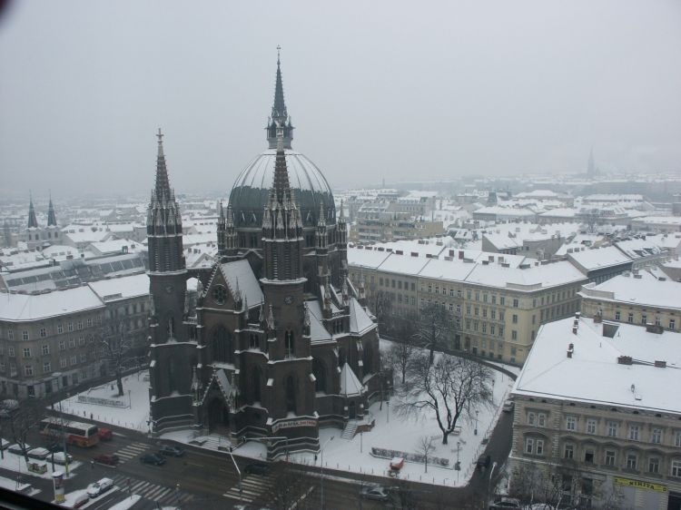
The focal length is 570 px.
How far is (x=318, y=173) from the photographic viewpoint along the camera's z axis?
63.9m

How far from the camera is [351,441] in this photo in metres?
54.3

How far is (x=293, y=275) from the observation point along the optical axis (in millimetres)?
51656

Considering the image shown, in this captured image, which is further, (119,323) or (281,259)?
(119,323)

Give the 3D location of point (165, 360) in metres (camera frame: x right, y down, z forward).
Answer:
(-17.65, 10.68, 57.84)

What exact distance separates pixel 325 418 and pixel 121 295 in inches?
1448

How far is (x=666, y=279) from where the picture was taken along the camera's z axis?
77.8m

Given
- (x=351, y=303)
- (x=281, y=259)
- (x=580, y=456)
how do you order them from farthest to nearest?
(x=351, y=303), (x=281, y=259), (x=580, y=456)

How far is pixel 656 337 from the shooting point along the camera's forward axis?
175 feet

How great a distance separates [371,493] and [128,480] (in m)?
19.8

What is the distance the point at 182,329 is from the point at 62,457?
15.4 metres

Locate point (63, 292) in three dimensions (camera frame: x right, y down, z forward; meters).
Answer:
(-35.75, 4.86, 73.81)

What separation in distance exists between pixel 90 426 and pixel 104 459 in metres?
5.13

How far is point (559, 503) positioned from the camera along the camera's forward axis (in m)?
38.8

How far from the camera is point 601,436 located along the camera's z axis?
4259cm

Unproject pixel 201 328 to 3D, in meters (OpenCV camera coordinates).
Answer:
(-13.29, 6.97, 54.62)

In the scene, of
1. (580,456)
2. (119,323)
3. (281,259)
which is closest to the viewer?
(580,456)

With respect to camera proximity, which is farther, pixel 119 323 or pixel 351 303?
pixel 119 323

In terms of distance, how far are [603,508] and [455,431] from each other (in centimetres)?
1747

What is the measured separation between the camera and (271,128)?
65125mm

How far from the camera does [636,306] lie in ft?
228

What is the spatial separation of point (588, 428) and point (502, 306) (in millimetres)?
36930

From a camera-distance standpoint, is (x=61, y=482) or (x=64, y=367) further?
(x=64, y=367)
